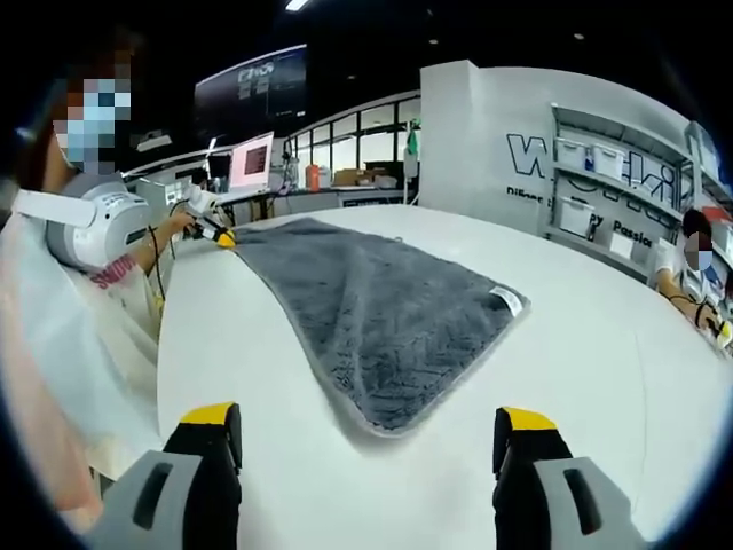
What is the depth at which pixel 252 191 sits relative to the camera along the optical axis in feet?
2.72

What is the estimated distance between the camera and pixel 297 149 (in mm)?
5624

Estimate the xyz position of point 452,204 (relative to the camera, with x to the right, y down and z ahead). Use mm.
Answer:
(1052, -1101, 2691)

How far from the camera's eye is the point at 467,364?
0.670 ft

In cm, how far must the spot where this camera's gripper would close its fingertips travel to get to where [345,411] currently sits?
6.1

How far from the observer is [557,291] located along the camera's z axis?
36.1 centimetres

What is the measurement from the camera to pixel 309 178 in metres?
2.43

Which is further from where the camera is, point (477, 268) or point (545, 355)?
point (477, 268)

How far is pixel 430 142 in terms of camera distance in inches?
101.35

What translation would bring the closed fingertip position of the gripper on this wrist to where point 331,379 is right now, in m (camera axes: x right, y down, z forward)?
(-0.041, 0.017, 0.064)

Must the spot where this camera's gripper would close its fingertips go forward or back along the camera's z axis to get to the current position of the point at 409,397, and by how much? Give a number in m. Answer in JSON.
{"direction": "forward", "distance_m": 0.044}

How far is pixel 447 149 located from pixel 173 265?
3.00m

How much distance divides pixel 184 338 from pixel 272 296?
14.2 cm

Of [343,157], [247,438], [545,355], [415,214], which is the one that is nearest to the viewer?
[247,438]

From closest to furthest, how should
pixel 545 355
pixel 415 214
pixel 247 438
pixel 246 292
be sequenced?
1. pixel 247 438
2. pixel 545 355
3. pixel 246 292
4. pixel 415 214

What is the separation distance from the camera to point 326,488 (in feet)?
0.37

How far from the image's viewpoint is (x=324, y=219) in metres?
0.88

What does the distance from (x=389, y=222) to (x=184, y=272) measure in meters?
0.66

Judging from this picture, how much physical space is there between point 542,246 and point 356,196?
216.4 cm

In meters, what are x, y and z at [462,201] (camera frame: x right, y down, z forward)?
(1.138, -1.117, 2.588)

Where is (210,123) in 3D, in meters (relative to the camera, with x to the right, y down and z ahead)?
(-0.709, -0.772, 0.705)

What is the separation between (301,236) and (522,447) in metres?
0.60

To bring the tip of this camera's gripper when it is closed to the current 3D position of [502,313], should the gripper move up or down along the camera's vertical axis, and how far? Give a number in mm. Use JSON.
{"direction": "up", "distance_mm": 31}

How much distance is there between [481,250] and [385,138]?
4.17 metres

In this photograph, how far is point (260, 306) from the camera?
30.6 centimetres

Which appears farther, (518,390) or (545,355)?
(545,355)

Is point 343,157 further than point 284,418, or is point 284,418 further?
point 343,157
